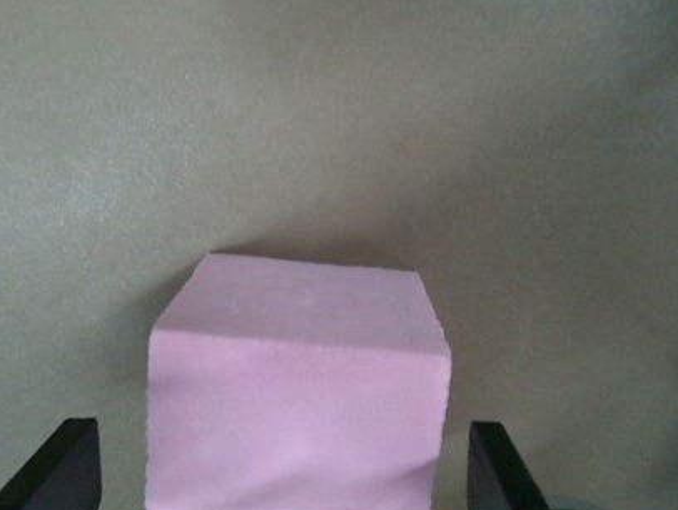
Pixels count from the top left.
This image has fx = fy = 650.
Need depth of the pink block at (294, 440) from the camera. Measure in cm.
It's 13.7 cm away.
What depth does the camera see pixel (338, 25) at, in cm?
17.3 cm, roughly.
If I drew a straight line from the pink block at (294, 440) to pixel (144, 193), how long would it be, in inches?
~3.4 in
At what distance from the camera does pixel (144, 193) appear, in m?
Approximately 0.183 m.
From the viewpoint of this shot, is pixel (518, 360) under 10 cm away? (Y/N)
N
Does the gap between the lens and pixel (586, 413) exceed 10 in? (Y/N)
N
